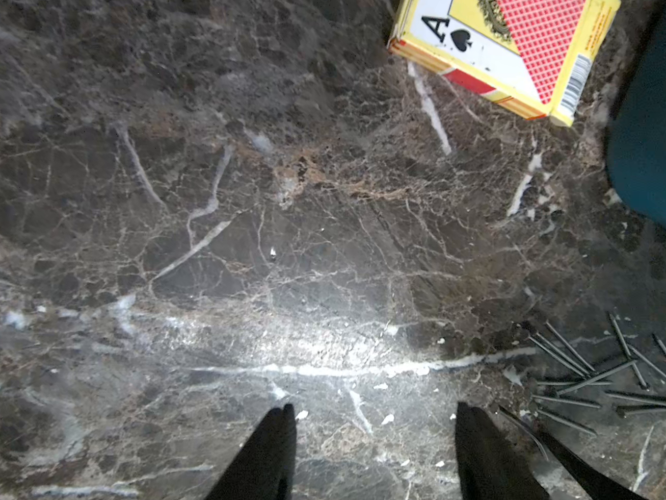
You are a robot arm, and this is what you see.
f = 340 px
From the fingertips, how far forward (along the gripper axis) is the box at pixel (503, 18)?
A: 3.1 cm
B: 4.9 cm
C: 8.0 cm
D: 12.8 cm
D: 12.8 cm
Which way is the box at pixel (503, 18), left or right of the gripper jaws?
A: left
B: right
B: right
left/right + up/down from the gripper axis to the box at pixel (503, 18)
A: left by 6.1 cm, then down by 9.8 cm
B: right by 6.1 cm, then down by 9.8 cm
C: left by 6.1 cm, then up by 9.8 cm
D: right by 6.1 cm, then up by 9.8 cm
D: right by 6.1 cm, then up by 9.8 cm
